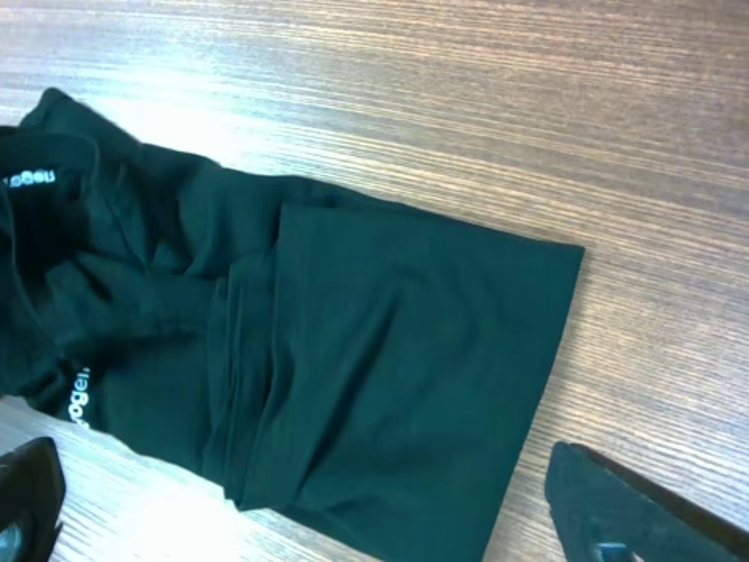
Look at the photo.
From the end effector fingertips to the fabric near (280, 327) it is 8 inches.
The forward distance from the fingertips along the approach axis to the small white logo near (44, 177) is 10 inches.
The left/right gap between the gripper fingers and the small white logo near (44, 177) measures 7 inches to the left.
